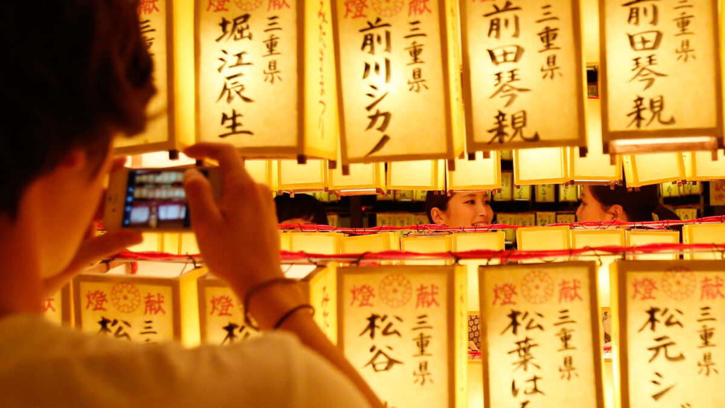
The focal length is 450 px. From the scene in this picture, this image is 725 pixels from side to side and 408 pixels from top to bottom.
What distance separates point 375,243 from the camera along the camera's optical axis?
3168 mm

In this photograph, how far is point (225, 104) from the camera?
173cm

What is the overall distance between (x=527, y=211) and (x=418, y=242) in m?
5.26

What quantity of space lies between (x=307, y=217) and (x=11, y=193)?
465 cm

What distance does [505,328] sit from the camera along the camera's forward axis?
1704 millimetres

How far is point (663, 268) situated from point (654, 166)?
1.79 meters

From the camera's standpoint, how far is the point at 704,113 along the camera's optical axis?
60.9 inches

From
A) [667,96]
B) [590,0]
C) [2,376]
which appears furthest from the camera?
[590,0]

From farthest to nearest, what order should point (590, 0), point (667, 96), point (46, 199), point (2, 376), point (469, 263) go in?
point (469, 263) > point (590, 0) > point (667, 96) > point (46, 199) > point (2, 376)

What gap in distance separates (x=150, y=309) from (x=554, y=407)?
1.61 m

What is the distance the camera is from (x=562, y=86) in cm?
163

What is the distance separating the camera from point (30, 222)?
2.18 ft

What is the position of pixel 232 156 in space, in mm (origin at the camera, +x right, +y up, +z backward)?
(-304, 111, -1040)

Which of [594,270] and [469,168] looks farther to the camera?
[469,168]

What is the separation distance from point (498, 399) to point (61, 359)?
5.15ft

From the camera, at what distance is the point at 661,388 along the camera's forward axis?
1.65 m

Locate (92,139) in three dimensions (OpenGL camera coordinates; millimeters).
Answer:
(-401, 95, -661)

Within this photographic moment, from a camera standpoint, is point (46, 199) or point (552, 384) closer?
point (46, 199)

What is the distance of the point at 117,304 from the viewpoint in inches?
71.1

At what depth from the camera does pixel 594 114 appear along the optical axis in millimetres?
2814

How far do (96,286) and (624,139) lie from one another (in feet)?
6.94

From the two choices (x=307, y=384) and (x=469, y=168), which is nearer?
(x=307, y=384)

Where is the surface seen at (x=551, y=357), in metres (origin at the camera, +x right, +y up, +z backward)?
(0.72, -0.58, -1.69)
